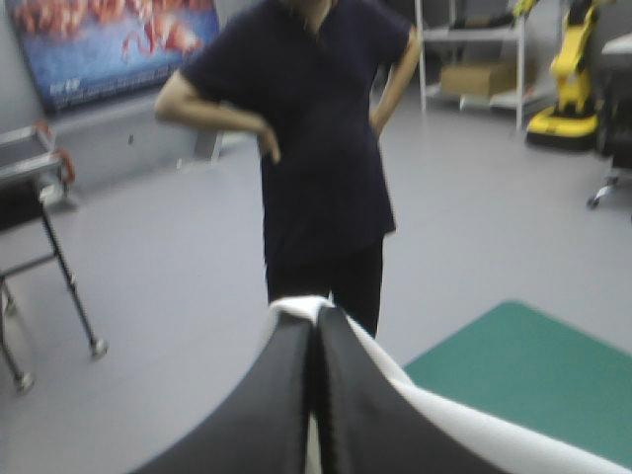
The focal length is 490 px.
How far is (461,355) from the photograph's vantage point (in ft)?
3.092

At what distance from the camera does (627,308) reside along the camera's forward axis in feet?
6.979

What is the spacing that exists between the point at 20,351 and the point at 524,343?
2676 millimetres

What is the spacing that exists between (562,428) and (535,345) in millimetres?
193

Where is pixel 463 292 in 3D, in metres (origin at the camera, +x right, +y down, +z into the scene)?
(0.750, 0.397, 2.425)

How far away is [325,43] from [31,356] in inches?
92.88

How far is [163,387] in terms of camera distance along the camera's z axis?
2.193 meters

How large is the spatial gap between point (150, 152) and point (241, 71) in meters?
4.083

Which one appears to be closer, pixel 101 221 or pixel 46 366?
pixel 46 366

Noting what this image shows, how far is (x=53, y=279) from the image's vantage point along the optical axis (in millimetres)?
3355

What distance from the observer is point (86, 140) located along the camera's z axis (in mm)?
4669

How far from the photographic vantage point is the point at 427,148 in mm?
4459

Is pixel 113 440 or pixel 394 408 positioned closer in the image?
pixel 394 408

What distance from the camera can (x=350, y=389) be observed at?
80 mm

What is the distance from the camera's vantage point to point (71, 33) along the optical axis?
4.248m

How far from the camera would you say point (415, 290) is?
2507mm

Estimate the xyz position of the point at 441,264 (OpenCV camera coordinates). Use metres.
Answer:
(0.715, 0.283, 2.693)

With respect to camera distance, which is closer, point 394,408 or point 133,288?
point 394,408

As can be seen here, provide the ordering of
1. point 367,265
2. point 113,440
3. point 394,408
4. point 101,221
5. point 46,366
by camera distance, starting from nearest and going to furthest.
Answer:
point 394,408, point 367,265, point 113,440, point 46,366, point 101,221

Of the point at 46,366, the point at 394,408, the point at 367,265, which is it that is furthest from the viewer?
the point at 46,366

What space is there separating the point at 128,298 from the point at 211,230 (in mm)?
828

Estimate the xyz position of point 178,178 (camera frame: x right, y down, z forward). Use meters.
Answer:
(-1.329, -0.344, 4.862)

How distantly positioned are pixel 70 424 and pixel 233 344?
75.0 cm
